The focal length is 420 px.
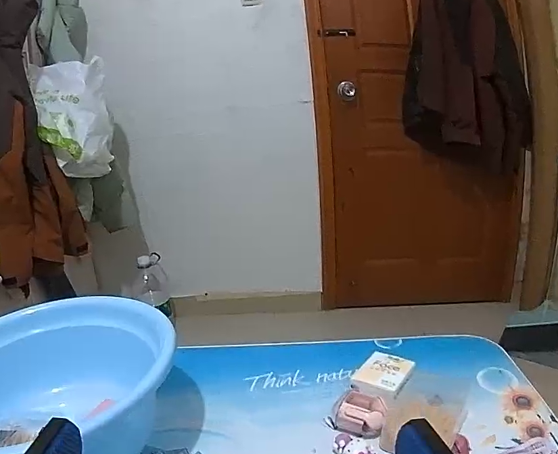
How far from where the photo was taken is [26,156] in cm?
93.2

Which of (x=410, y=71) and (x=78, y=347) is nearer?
(x=78, y=347)

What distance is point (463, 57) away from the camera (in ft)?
4.190

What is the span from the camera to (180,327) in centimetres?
165.9

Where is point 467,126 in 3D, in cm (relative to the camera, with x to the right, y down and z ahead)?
(65.1, -37.2, 131.4)

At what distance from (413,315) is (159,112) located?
4.306 ft

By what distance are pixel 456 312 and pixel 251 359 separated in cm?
144.8

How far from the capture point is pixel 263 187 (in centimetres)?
162.2

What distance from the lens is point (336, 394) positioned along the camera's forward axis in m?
0.380

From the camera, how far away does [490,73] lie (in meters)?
1.268

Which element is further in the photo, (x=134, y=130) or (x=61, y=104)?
(x=134, y=130)

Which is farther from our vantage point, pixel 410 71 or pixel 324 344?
pixel 410 71

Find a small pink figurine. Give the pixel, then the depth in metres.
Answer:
(352,450), 0.281 metres

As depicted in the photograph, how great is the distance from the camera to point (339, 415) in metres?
0.320

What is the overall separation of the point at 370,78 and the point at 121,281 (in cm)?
134.0

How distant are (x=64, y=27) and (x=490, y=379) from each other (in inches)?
62.88

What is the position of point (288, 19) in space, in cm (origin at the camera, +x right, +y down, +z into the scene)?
(5.2, -79.7, 144.1)

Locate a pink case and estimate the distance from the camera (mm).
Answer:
(360, 410), 317 mm

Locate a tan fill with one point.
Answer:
(426,411)

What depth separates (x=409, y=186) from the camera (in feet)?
5.237

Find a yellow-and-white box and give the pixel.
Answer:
(384,375)
